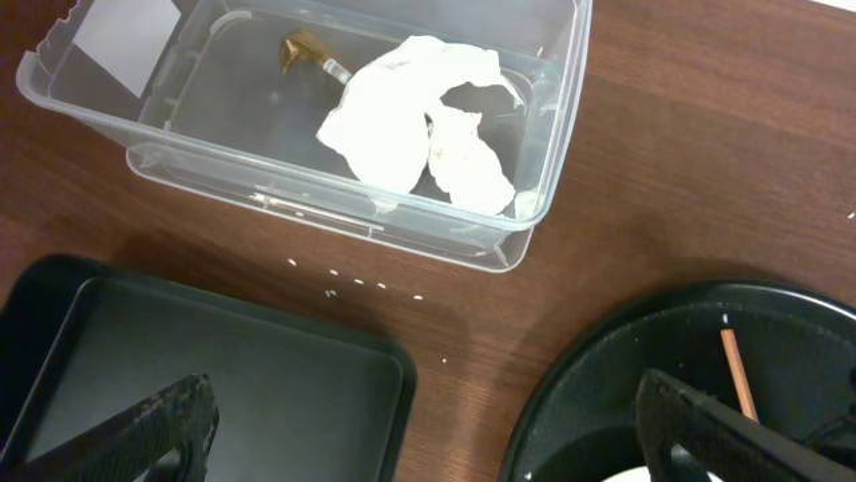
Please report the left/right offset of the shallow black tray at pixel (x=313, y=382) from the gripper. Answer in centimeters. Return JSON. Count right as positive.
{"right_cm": -8.2}
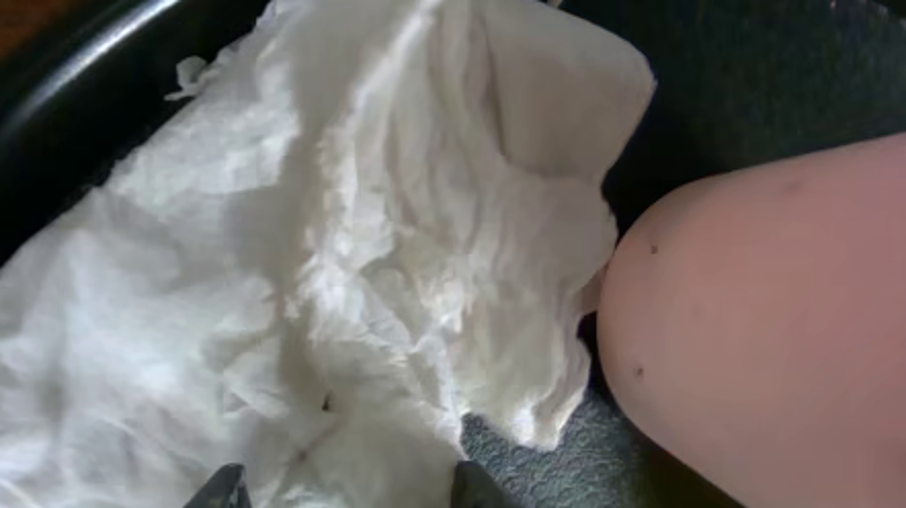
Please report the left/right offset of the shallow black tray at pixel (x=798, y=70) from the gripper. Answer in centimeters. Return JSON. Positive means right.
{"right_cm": 10.1}
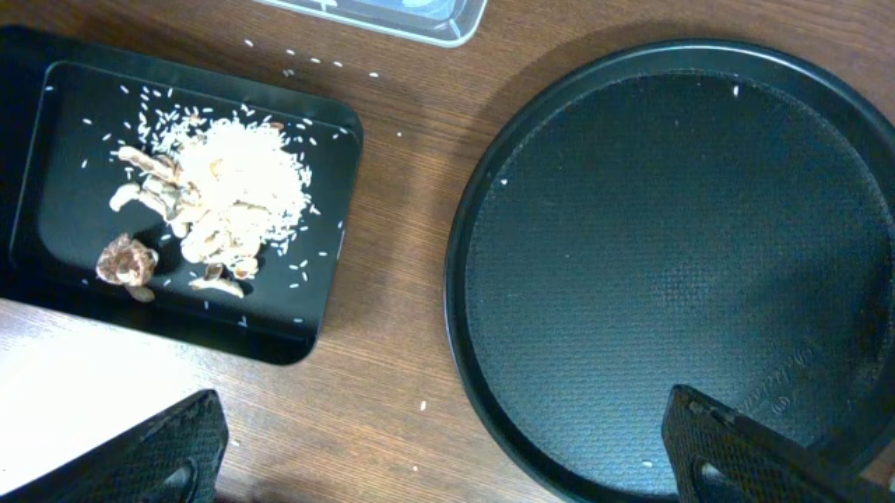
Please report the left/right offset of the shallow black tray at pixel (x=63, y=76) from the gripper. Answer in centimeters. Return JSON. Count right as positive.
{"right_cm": -29.6}
